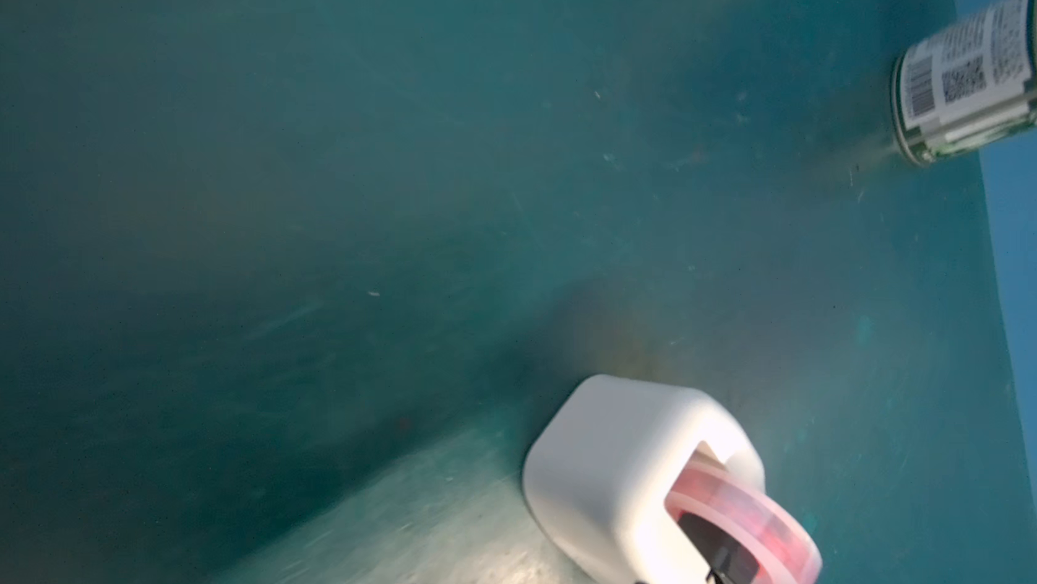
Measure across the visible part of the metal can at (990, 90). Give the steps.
Actual span ≈ 6.5 cm
Edge pixels: (967, 18), (1005, 136)
Span in pixels = √((1005 − 967)² + (136 − 18)²) = 124 px
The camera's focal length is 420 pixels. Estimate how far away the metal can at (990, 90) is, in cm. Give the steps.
Distance = focal length × actual span ÷ span in pixels = 420 × 6.5 ÷ 124 = 22.0 cm
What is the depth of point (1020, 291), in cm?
33.9
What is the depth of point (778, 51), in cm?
20.3
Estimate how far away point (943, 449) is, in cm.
28.8
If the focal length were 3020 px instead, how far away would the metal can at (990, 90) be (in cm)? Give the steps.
Distance = focal length × actual span ÷ span in pixels = 3020 × 6.5 ÷ 124 = 158.3 cm
